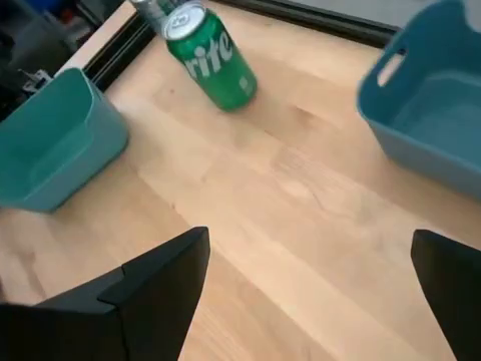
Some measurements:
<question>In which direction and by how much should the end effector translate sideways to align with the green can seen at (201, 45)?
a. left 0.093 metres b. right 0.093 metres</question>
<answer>a</answer>
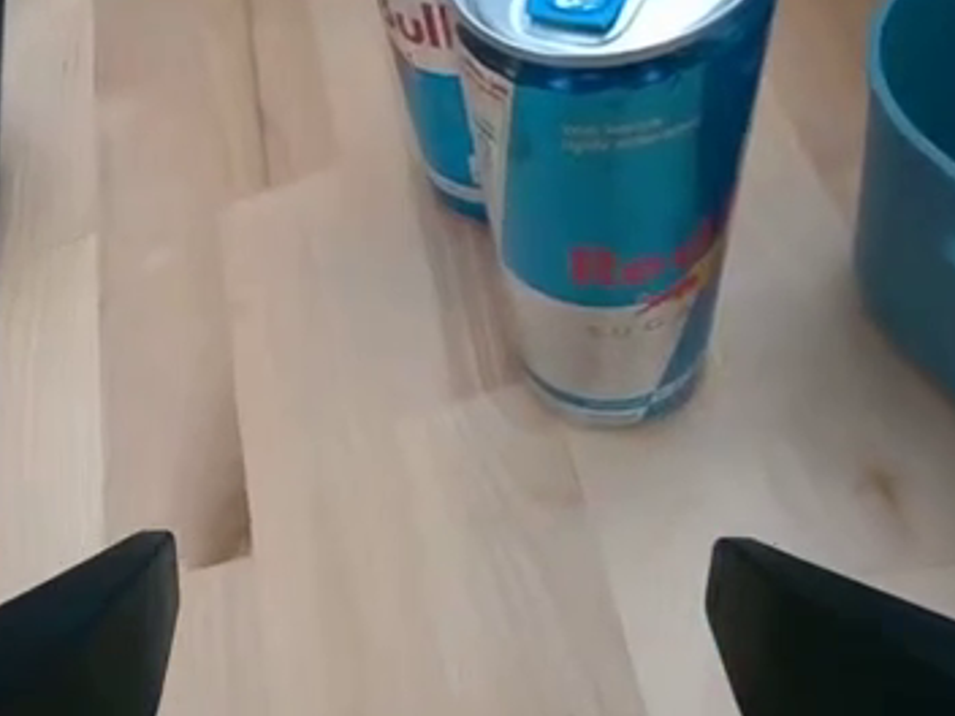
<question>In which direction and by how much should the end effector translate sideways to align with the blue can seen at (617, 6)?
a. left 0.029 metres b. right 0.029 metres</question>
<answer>b</answer>
